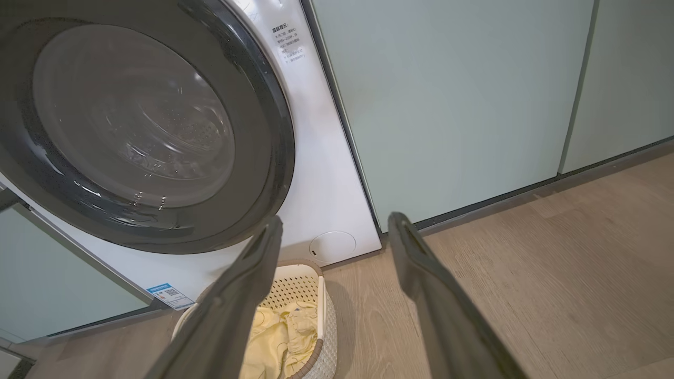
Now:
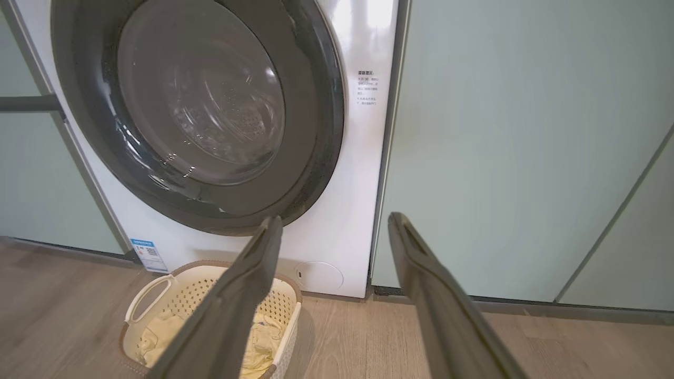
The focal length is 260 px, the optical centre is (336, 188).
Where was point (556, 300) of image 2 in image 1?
[559, 172]
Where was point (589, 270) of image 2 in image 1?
[579, 132]
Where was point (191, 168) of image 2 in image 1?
[163, 199]
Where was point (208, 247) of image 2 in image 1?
[221, 264]
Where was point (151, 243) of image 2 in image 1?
[167, 284]
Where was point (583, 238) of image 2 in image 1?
[561, 103]
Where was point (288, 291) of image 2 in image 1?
[309, 271]
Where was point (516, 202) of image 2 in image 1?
[483, 95]
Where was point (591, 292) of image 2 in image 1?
[589, 152]
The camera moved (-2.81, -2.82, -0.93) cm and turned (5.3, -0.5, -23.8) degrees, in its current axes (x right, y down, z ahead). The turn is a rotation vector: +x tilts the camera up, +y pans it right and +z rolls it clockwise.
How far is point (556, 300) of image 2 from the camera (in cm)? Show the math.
Same point in image 1: (559, 172)
Lens distortion: too large to triangulate
Depth ≈ 56.0 cm
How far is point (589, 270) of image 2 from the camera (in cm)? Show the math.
Same point in image 1: (579, 132)
Lens distortion: too large to triangulate
Depth ≈ 50.6 cm
